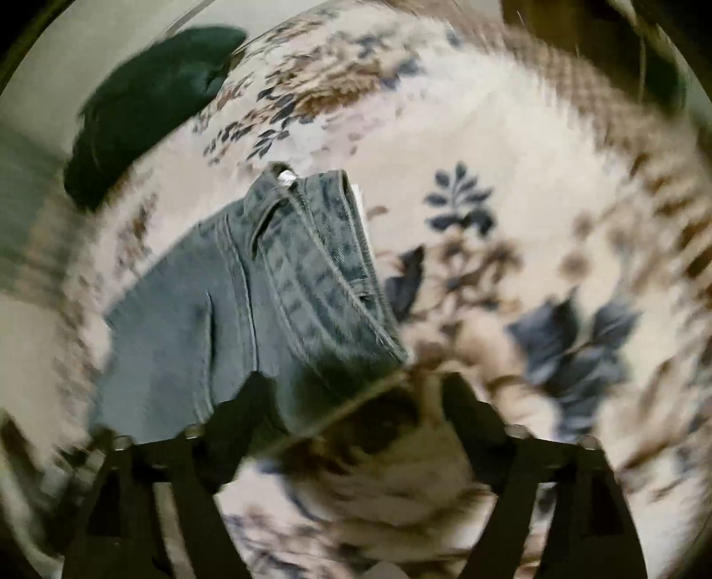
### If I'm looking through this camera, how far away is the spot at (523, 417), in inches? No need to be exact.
Close to 5 in.

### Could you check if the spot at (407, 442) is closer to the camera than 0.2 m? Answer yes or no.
Yes

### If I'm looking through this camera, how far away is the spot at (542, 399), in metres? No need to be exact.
It's roughly 0.12 m from the lens.

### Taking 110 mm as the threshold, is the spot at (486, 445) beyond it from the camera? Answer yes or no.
No

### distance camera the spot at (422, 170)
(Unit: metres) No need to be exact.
0.19 m, roughly.

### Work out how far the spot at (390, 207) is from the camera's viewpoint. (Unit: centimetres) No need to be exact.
That's 19 cm.

